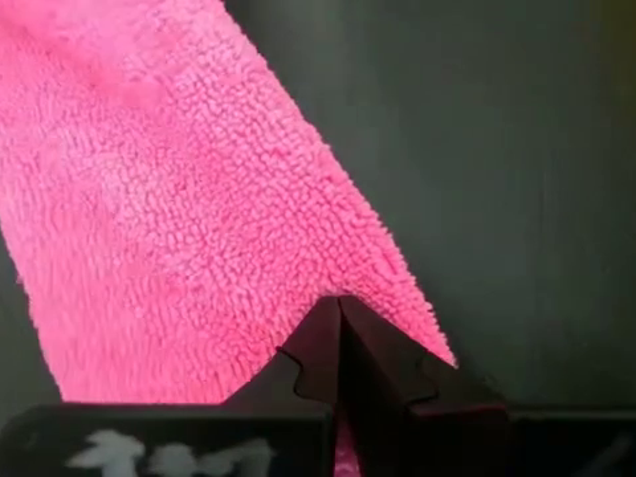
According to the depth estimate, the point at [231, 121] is 121mm from the camera.
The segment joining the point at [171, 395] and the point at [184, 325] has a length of 19mm.
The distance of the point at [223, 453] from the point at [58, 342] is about 105mm.
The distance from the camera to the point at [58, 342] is 116mm.
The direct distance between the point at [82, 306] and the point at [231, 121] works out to 67mm.
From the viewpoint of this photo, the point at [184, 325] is 115mm away.
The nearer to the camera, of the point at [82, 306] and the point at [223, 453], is the point at [223, 453].
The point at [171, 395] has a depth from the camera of 113mm.
